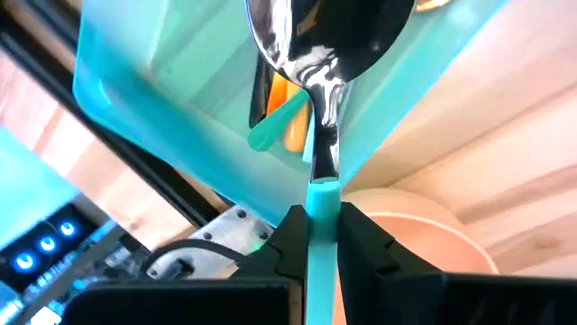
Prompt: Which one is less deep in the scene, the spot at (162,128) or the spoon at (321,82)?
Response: the spoon at (321,82)

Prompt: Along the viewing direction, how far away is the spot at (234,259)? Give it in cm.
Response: 30.7 centimetres

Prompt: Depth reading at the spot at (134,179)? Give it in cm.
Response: 31.3 centimetres

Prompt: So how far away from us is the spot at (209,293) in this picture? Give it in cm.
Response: 3.5 centimetres

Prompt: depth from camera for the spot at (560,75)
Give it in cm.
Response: 18.6 centimetres

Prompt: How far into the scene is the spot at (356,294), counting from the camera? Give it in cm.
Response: 6.9 centimetres

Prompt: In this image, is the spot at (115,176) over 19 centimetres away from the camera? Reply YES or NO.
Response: YES

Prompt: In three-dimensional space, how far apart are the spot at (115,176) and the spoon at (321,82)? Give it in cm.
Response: 31.1 centimetres

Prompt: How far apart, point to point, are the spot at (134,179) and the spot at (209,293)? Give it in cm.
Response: 32.1 centimetres

